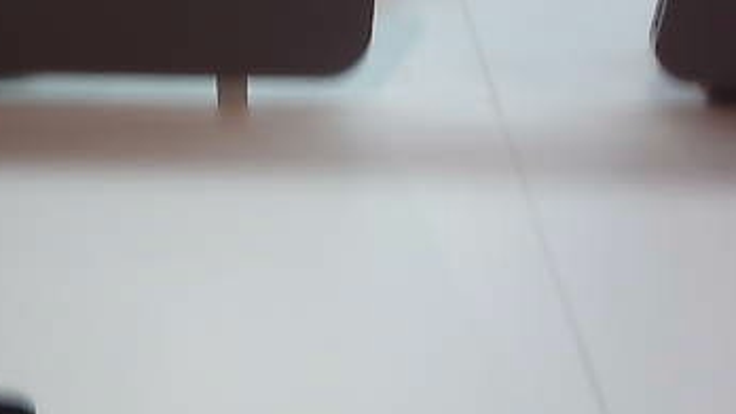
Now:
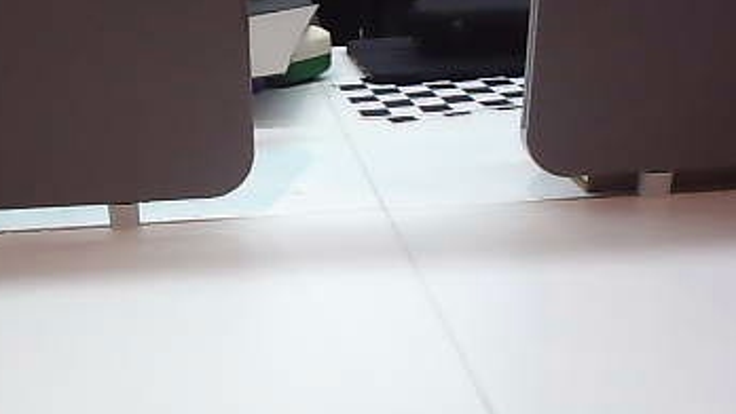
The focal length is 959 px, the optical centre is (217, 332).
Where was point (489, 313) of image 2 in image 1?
[596, 249]
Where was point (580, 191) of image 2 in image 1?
[701, 99]
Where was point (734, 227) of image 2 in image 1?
out of view
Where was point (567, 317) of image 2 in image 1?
[674, 262]
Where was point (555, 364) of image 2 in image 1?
[656, 318]
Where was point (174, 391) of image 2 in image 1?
[284, 315]
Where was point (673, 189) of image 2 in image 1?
out of view
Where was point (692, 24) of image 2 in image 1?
out of view
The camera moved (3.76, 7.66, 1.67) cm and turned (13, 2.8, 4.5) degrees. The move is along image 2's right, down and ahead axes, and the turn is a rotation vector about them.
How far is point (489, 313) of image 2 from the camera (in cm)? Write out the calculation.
Same point in image 1: (596, 249)
Lens distortion: small
Corrected for the turn = (596, 249) rotated by (-13, -2.8, -4.5) degrees = (545, 440)
Shift in y = 440 - 313 = 127 px
Pixels from centre = 440 - 332 = 108 px
Depth = (focal length * move down - pixels from centre * move ahead) / shift = (959 * 7.66 - 108 * 1.67) / 127 = (7345.94 - 180.36) / 127 = 7165.58 / 127 = 56.4 cm
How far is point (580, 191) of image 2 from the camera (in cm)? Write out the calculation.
Same point in image 1: (701, 99)
Lens distortion: small
Corrected for the turn = (701, 99) rotated by (-13, -2.8, -4.5) degrees = (619, 290)
Shift in y = 290 - 191 = 99 px
Pixels from centre = 290 - 332 = -42 px
Depth = (focal length * move down - pixels from centre * move ahead) / shift = (959 * 7.66 - (-42) * 1.67) / 99 = (7345.94 - (-70.14)) / 99 = 7416.08 / 99 = 74.9 cm
